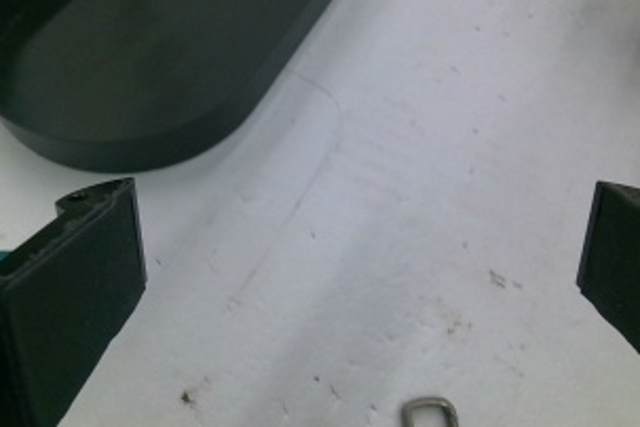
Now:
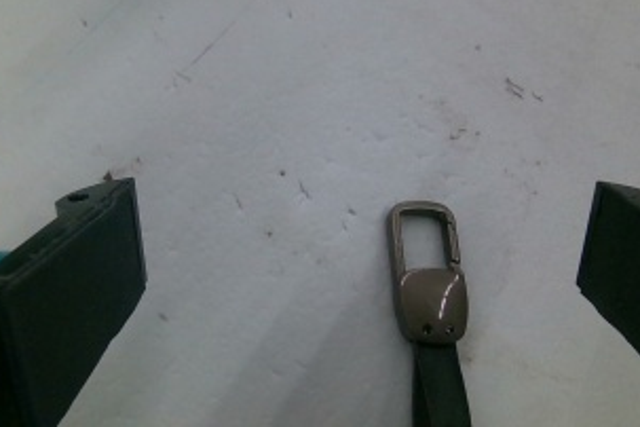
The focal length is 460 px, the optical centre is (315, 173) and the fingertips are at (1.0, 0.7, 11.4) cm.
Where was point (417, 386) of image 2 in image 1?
out of view
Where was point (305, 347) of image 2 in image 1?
out of view
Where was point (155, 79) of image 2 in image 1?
[214, 306]
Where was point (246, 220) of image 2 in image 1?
[292, 424]
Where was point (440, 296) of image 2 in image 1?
out of view
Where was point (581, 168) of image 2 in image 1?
[559, 347]
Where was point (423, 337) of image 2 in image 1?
out of view
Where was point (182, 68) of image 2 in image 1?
[234, 294]
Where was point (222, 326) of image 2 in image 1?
out of view
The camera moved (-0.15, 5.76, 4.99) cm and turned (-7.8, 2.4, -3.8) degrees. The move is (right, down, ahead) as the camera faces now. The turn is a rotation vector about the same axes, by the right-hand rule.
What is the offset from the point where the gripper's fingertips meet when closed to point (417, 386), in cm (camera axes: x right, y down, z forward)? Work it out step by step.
Match in image 1: out of view, so can't triangulate
Depth ≈ 12.5 cm
Right of the camera = (x - centre x) * depth / focal length = (417 - 315) * 12.5 / 460 = 2.8 cm
Down from the camera = (y - centre y) * depth / focal length = (386 - 173) * 12.5 / 460 = 5.8 cm
Offset = (right, down, depth) - fingertips = (2.8, 5.8, 12.5) - (1.0, 0.7, 11.4) = (1.8, 5.1, 1.1) cm
Between the fingers? no
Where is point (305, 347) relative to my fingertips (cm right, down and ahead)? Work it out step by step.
Match in image 1: out of view, so can't triangulate
Depth ≈ 13.0 cm
Right of the camera = (x - centre x) * depth / focal length = (305 - 315) * 13.0 / 460 = -0.3 cm
Down from the camera = (y - centre y) * depth / focal length = (347 - 173) * 13.0 / 460 = 4.9 cm
Offset = (right, down, depth) - fingertips = (-0.3, 4.9, 13.0) - (1.0, 0.7, 11.4) = (-1.3, 4.2, 1.6) cm
Between the fingers? no
